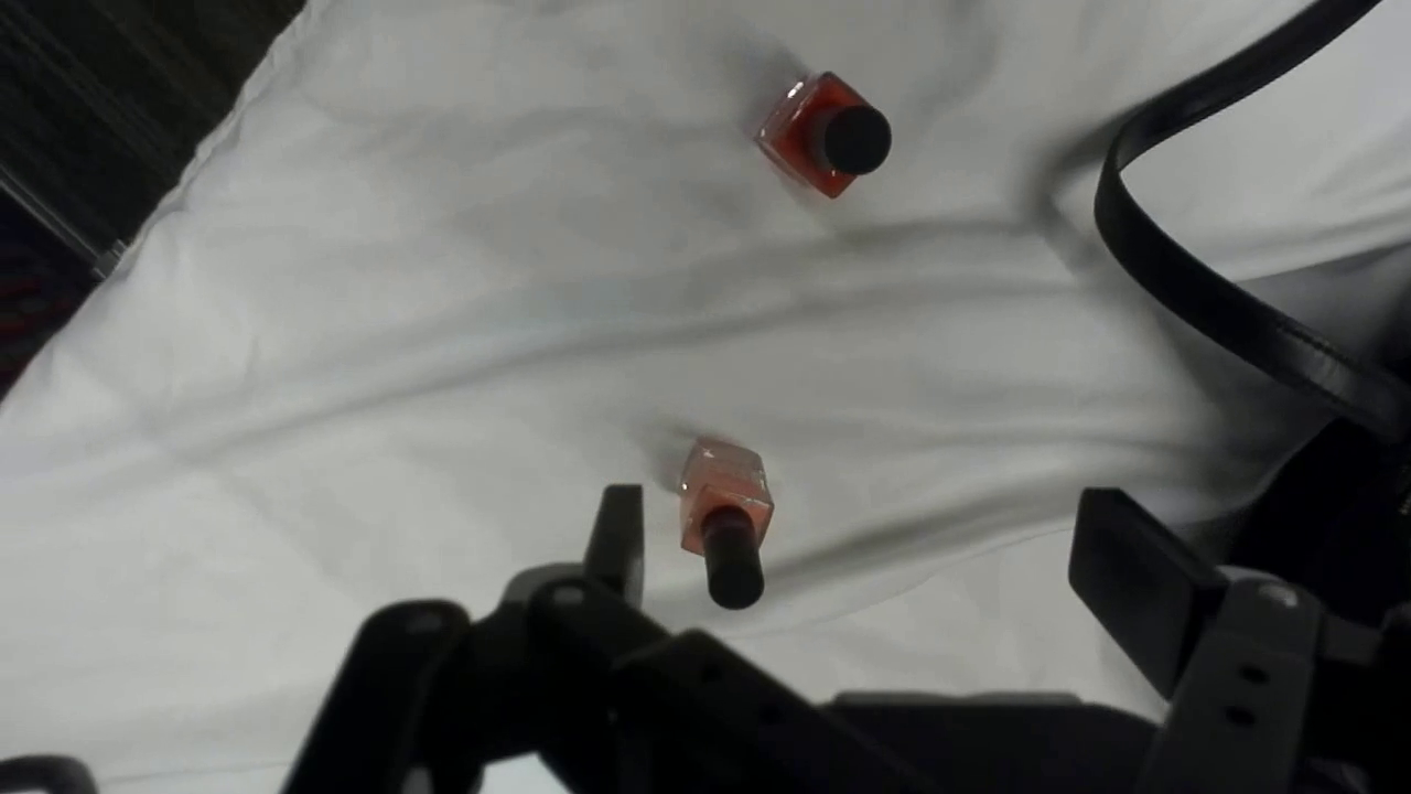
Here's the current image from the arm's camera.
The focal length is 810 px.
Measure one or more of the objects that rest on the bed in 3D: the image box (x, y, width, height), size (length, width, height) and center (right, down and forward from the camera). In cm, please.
- red nail polish bottle: [756, 73, 136, 125], [2.8, 2.6, 6.7], [3.3, -7.9, 24.1] cm

